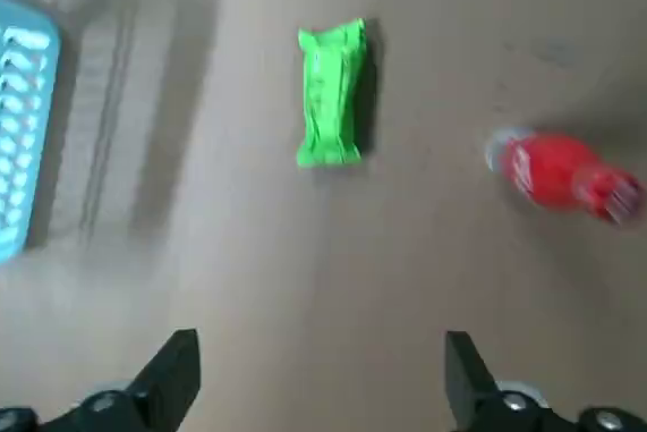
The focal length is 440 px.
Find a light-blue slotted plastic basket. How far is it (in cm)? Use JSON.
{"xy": [15, 124], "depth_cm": 38.6}
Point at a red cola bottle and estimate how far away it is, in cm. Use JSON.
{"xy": [558, 172], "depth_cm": 27.8}
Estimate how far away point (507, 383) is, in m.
0.454
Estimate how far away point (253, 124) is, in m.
0.426
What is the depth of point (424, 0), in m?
0.395
